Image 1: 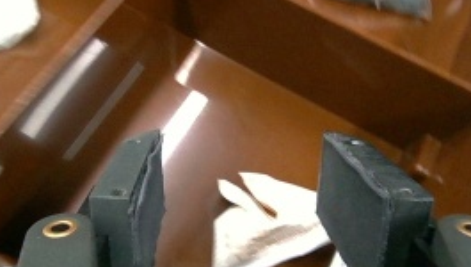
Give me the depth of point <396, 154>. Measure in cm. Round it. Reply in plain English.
From the lens, point <396, 154> is about 17 cm away.
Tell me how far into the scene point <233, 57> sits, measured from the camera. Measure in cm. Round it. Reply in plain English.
The depth of point <233, 57> is 17 cm.
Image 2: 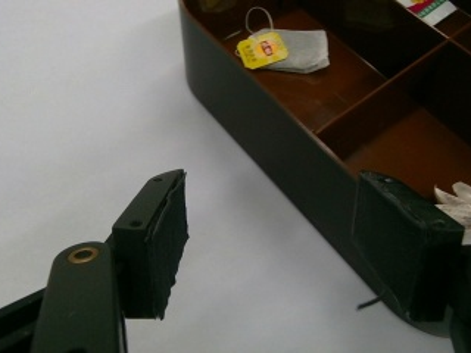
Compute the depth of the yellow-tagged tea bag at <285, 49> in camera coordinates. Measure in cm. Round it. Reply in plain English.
The distance from the camera to the yellow-tagged tea bag at <285, 49> is 23 cm.
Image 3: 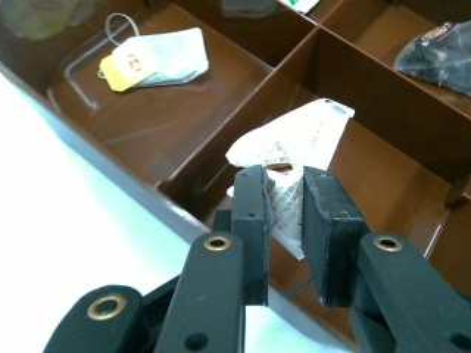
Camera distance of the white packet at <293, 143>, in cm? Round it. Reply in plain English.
From the lens, the white packet at <293, 143> is about 11 cm away.
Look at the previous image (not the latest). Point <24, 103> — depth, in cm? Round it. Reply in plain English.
Along the camera's viewing axis, point <24, 103> is 21 cm out.
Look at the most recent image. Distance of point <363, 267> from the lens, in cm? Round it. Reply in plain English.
The range from the camera to point <363, 267> is 7 cm.
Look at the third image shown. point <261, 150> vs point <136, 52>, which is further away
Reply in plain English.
Of point <261, 150> and point <136, 52>, the one farther from the camera is point <136, 52>.
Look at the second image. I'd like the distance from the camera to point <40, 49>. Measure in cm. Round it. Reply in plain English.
Point <40, 49> is at a depth of 23 cm.
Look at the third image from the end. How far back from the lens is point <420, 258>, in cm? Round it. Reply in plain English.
Point <420, 258> sits 7 cm from the camera.
